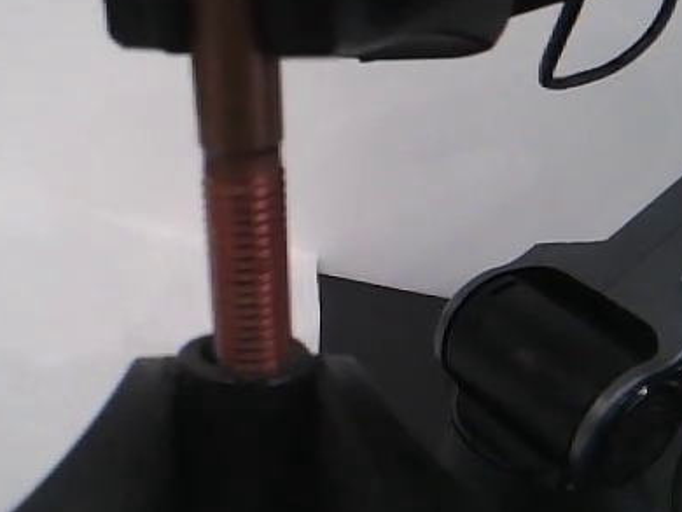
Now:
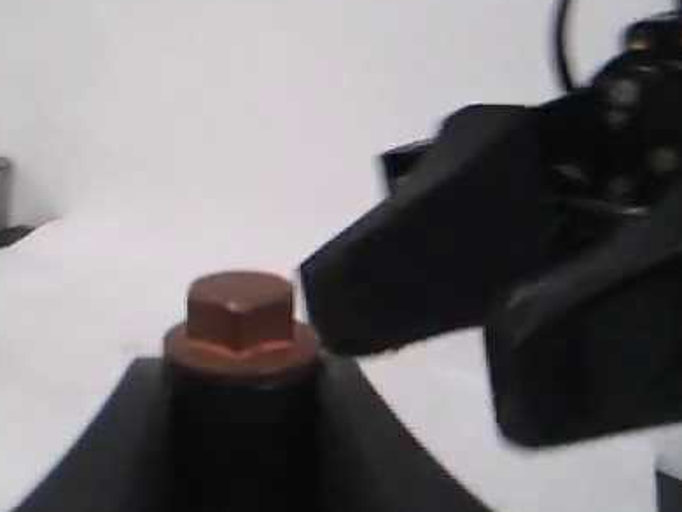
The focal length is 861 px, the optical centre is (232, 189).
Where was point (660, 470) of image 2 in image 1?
[323, 278]
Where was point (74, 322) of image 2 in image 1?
out of view
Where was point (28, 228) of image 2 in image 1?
out of view
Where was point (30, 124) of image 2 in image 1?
out of view
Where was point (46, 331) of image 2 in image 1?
out of view
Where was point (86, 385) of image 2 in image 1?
out of view
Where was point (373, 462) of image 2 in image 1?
on the gripper
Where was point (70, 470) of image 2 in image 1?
on the gripper
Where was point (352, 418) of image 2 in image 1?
on the gripper
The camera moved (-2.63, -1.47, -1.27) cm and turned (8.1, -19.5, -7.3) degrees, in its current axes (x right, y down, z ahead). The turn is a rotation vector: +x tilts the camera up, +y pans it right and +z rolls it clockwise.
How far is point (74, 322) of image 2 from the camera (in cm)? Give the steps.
In image 1: out of view, so can't triangulate
Depth ≈ 70.3 cm
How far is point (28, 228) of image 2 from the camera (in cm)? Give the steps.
In image 1: out of view, so can't triangulate
Depth ≈ 88.8 cm
